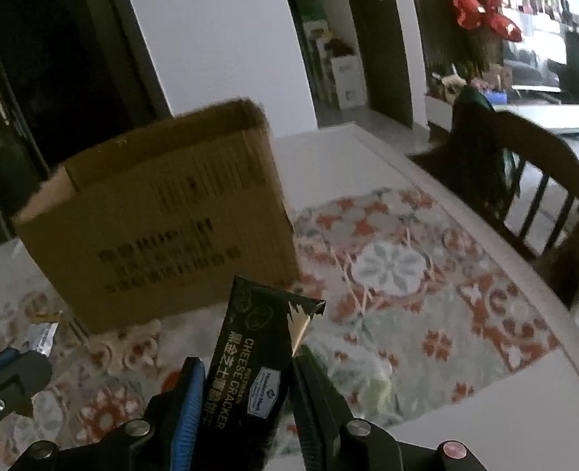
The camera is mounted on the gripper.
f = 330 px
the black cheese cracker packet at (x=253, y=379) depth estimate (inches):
4
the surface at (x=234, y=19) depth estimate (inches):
44
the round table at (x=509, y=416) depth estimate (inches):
6
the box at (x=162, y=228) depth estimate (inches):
10
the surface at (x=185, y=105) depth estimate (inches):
50
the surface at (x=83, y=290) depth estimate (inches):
10
